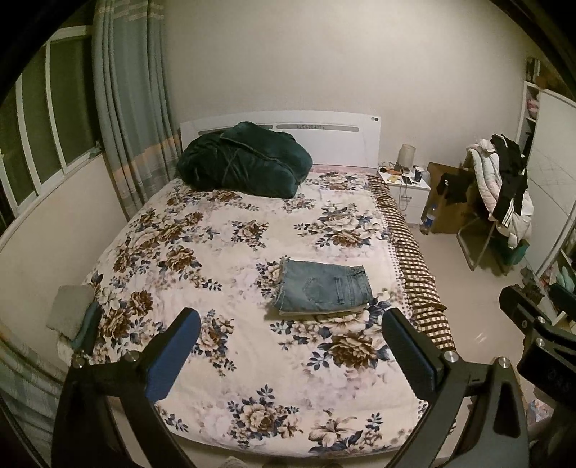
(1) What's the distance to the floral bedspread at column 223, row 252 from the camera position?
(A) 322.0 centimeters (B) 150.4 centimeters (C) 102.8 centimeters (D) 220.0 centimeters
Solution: (C) 102.8 centimeters
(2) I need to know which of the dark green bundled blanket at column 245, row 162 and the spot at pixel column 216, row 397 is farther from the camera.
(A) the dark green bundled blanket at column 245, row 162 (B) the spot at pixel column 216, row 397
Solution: (A) the dark green bundled blanket at column 245, row 162
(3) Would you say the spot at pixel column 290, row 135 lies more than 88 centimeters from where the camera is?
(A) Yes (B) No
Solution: (A) Yes
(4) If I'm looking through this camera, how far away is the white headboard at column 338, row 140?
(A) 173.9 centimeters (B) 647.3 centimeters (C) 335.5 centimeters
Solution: (A) 173.9 centimeters
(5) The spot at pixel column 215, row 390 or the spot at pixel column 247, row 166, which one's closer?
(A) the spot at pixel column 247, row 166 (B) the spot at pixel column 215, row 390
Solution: (B) the spot at pixel column 215, row 390
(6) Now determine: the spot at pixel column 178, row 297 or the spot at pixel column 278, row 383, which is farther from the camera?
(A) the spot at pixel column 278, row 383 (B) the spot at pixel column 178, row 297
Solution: (B) the spot at pixel column 178, row 297
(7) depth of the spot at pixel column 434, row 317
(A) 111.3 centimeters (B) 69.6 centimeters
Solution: (B) 69.6 centimeters
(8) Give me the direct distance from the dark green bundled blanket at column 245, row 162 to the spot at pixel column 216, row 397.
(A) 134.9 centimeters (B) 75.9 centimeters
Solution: (A) 134.9 centimeters
